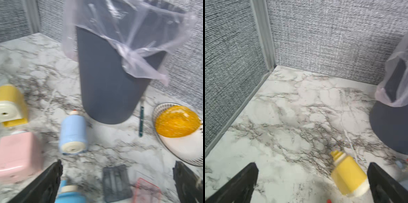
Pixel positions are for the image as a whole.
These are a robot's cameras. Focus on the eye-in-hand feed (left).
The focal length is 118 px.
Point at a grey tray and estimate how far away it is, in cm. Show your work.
Location: (116, 182)
Edges: (101, 186), (129, 181)
Apparent span = √((129 - 101)² + (186 - 181)²) = 28 px
True span ≈ 6.5 cm
Distance from the camera = focal length · true span / apparent span = 118 · 6.5 / 28 = 27.4 cm
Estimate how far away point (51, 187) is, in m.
0.078
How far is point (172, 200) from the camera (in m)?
0.275
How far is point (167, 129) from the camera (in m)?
0.330
